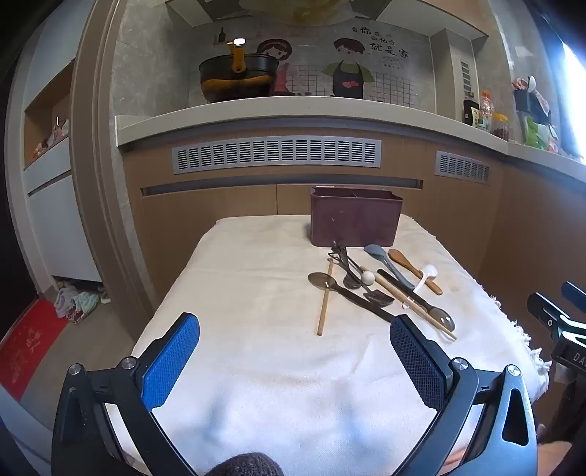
The range offset of point (196,86) beyond point (361,284) is 546 millimeters.
The image puts point (314,412) at a depth of 164 millimeters.
The camera's distance to point (144,295) comes out to 677 millimeters.
The distance between the lens and point (218,205) is 620 millimeters.
The estimated depth of point (329,355) from the camera is 225 millimeters.
From the lens, point (356,288) is about 330 millimeters away.
Point (314,412) and point (329,355) sit about 71 millimeters from each other.
A string stretched from point (356,288) to point (144,295) would measure 734 millimeters.
